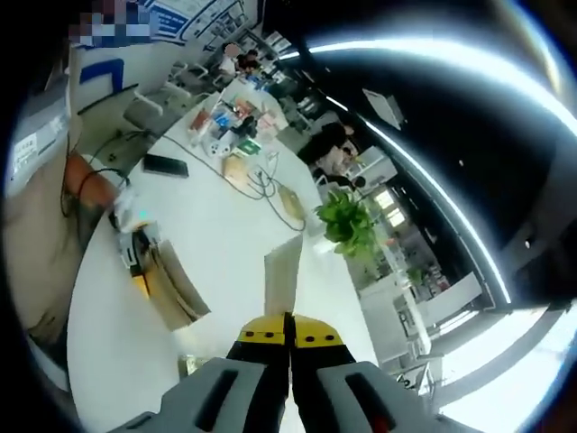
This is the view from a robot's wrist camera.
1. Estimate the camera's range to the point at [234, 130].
I'd say 994 mm.
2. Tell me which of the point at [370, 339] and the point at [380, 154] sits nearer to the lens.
The point at [370, 339] sits closer.
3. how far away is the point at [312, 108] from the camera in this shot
Estimated at 5306 mm.
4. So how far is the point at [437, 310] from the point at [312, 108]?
About 6877 mm apart.
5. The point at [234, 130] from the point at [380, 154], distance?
Best guess: 5157 mm.
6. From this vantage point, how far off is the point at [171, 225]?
Somewhere near 409 mm.
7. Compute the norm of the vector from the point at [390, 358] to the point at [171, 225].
They're about 1190 mm apart.
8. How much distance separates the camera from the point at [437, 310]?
Maybe 3547 mm.
